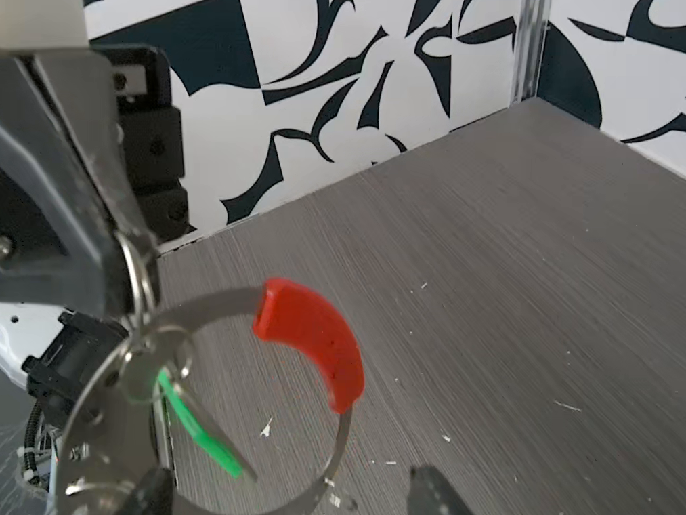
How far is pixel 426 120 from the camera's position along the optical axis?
2.748ft

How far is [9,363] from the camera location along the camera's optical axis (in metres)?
0.371

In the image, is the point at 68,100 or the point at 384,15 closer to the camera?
the point at 68,100

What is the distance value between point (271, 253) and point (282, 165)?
18.2 cm

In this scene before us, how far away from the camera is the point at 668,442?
1.435ft

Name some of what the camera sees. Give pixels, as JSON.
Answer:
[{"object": "small silver ring", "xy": [141, 274]}]

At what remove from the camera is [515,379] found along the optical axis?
488 mm

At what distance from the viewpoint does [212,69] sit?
61.8cm

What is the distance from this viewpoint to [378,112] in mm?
784

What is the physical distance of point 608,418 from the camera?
1.495ft

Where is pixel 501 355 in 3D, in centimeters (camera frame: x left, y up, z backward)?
(-16.2, -9.5, -50.7)

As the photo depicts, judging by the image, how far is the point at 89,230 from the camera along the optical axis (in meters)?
0.090

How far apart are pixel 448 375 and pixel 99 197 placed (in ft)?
1.479

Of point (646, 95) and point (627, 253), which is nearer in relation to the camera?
point (627, 253)

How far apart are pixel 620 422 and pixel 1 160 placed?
508 mm

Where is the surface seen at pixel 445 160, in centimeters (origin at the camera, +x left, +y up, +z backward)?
(-15.8, 14.6, -74.0)

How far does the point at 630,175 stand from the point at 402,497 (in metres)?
0.515

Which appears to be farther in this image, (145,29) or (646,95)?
(646,95)
